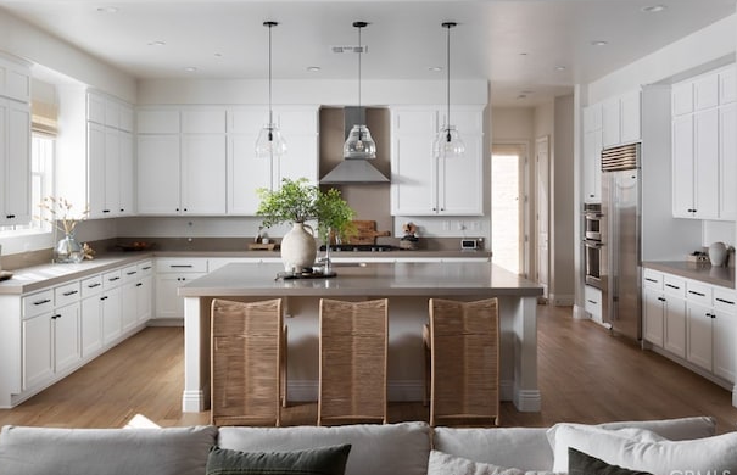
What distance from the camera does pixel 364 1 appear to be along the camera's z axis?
15.7ft

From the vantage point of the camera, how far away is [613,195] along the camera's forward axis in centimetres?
732

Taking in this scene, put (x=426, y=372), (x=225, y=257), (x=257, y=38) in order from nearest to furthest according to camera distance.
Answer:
(x=426, y=372)
(x=257, y=38)
(x=225, y=257)

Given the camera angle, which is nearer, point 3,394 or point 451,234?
point 3,394

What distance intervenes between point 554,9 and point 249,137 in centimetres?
403

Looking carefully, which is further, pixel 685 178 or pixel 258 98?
pixel 258 98

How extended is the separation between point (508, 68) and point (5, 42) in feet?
15.5

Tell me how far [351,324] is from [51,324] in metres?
2.53

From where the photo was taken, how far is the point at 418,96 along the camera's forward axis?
7.98 m

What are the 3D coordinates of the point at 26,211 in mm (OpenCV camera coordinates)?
(-2695, -206, 5423)

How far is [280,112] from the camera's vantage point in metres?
7.93

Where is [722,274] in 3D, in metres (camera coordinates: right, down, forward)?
(2.85, 0.30, 5.61)

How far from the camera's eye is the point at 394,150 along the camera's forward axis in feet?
26.2

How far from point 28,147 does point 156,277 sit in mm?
2672

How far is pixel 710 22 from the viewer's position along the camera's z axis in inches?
215

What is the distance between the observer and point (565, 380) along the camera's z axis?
5.59 metres

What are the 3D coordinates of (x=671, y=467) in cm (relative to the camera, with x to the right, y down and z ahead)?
(78, 59, 179)

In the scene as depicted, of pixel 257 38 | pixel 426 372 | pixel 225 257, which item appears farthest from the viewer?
pixel 225 257

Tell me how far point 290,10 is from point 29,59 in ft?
7.04

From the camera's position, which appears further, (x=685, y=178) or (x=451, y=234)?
(x=451, y=234)

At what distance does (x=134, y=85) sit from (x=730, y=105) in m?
6.04

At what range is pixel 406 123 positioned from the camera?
799cm

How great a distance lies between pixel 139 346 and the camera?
689cm
